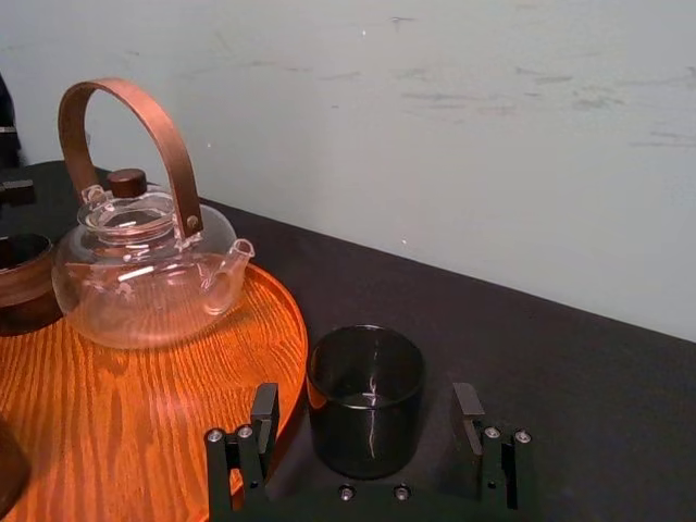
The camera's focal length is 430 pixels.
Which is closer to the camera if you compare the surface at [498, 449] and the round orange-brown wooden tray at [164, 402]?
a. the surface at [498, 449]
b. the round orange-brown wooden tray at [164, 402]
a.
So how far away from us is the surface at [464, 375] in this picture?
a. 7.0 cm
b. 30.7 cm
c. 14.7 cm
b.
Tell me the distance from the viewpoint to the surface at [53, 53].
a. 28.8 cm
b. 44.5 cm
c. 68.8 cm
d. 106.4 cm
c.
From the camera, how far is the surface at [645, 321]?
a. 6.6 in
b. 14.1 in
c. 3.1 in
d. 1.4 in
b.
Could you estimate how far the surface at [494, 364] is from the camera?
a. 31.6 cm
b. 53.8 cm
a.
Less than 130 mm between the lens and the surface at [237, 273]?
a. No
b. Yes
a.
